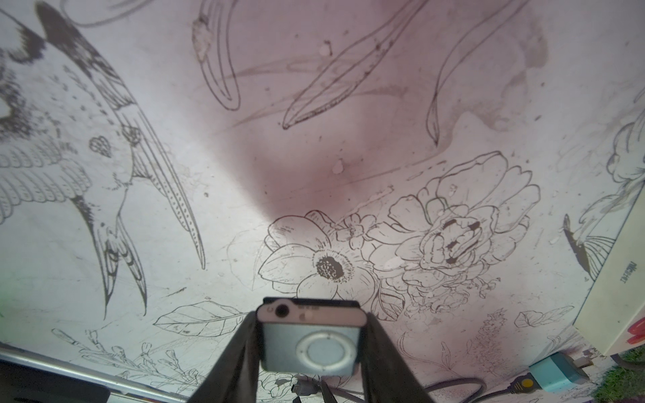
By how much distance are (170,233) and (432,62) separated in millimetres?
135

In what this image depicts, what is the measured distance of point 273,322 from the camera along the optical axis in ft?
0.265

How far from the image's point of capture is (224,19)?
7.1 centimetres

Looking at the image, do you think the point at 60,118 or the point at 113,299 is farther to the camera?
the point at 113,299

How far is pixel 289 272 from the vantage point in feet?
0.450

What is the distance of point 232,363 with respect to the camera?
6.7 cm

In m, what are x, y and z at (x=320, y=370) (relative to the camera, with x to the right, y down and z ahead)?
(0.003, 0.064, 0.089)

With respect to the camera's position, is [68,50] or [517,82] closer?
[68,50]

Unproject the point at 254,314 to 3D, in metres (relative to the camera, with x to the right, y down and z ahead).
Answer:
(-0.023, 0.043, 0.089)

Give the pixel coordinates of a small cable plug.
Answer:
(301, 388)

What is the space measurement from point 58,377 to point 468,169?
11.43 inches

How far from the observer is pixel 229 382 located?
0.061m

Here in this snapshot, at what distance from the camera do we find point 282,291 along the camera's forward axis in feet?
0.480

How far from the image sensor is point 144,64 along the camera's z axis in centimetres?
7.4

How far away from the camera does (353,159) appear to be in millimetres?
103

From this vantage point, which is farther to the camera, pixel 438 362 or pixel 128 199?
pixel 438 362

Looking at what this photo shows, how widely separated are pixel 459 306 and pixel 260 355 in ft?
0.591

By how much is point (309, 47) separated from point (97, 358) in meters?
0.226
